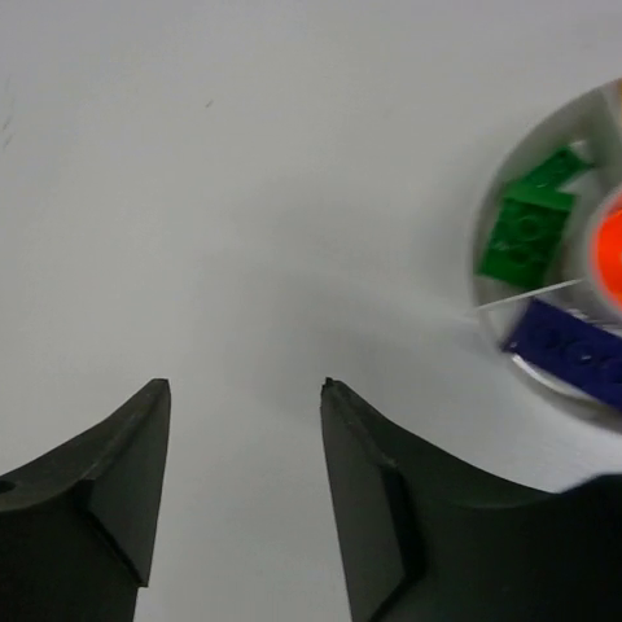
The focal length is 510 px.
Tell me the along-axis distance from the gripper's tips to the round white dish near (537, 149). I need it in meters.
Approx. 0.131 m.
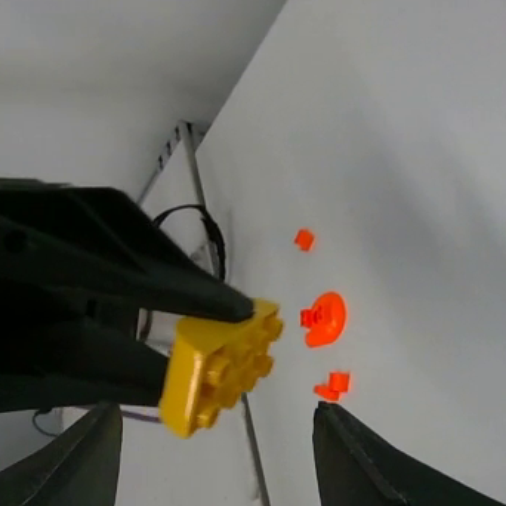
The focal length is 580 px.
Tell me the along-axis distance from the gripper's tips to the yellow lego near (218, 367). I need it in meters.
Approx. 0.029 m.
